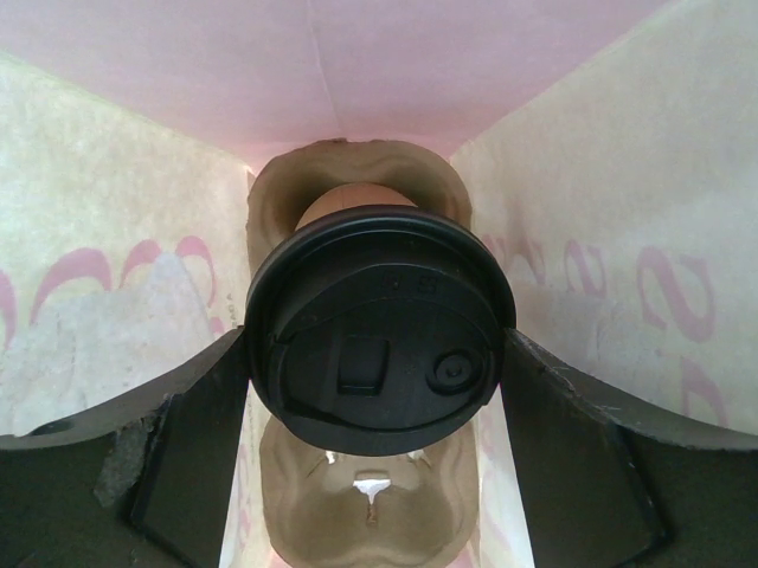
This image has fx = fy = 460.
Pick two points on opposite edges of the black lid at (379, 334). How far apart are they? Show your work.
Real size ≈ 7.8 cm
Endpoints: (379, 206), (379, 454)
Apparent size = 454 - 206 = 248 px
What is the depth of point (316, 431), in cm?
13.9
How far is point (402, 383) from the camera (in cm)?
13.9
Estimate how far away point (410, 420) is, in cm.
14.4
